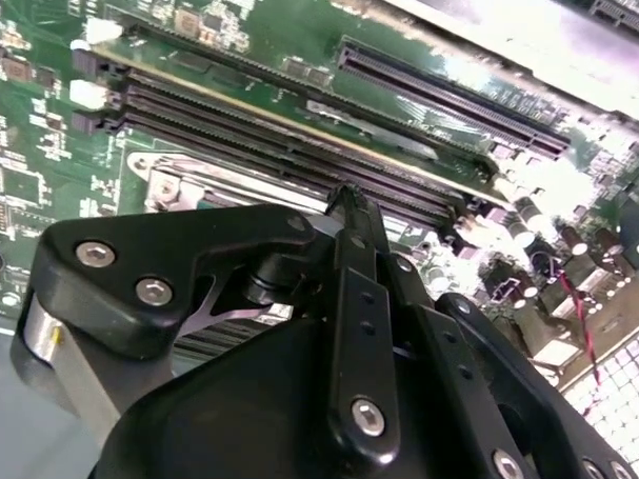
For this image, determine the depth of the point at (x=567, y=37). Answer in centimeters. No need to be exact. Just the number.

7

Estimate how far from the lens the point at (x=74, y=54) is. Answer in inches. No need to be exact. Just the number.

5

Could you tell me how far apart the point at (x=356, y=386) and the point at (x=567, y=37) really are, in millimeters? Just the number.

72

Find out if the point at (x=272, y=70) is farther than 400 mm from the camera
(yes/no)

no

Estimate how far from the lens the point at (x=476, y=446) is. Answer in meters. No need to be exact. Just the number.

0.07

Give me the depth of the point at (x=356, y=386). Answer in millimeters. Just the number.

68

